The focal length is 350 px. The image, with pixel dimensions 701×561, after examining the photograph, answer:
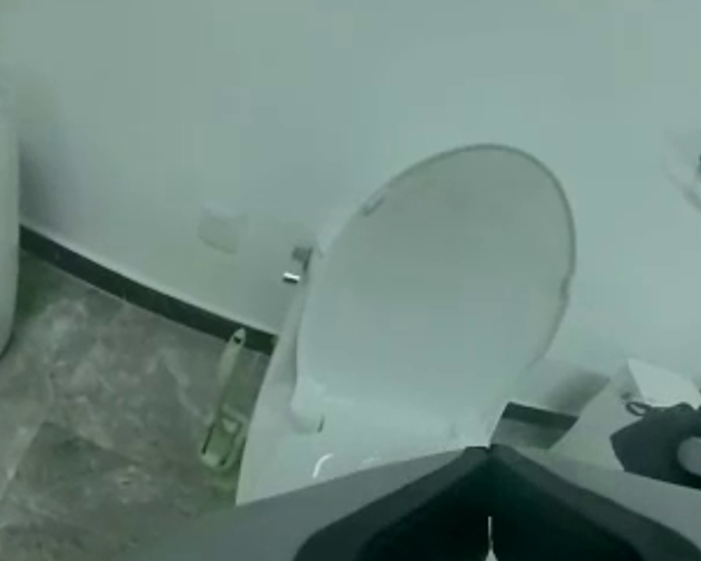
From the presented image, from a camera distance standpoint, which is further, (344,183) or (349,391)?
(344,183)

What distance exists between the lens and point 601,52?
1.517ft

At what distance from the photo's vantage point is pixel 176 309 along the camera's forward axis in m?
1.003

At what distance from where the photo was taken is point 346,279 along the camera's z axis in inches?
17.38

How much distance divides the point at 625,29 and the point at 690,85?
19.7 cm

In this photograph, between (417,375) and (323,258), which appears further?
(417,375)

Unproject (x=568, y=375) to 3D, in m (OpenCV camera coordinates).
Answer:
(0.676, 0.317, 0.956)

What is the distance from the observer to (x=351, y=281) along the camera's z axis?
1.456 ft

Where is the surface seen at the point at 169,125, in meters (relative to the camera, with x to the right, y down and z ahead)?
(-0.388, -0.308, 0.715)

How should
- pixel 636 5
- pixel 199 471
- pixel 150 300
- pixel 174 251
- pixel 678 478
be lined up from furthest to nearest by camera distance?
pixel 150 300 > pixel 174 251 > pixel 199 471 > pixel 636 5 > pixel 678 478

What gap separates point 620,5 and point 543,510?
2.518ft

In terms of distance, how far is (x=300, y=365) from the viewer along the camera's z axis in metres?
0.501

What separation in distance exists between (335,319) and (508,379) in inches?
10.97

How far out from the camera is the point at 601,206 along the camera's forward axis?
63.2 centimetres

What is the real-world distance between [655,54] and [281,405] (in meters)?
0.897

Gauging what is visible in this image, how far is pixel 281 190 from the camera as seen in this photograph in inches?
29.70

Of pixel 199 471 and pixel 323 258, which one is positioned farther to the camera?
pixel 199 471

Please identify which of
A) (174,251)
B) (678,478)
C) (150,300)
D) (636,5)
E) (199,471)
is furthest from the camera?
(150,300)

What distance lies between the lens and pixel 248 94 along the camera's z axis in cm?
65.3

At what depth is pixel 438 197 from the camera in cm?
39.2

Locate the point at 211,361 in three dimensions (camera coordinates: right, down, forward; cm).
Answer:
(-37.9, 21.2, 98.1)

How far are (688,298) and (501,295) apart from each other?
0.807 meters

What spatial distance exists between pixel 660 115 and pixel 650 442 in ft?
2.288
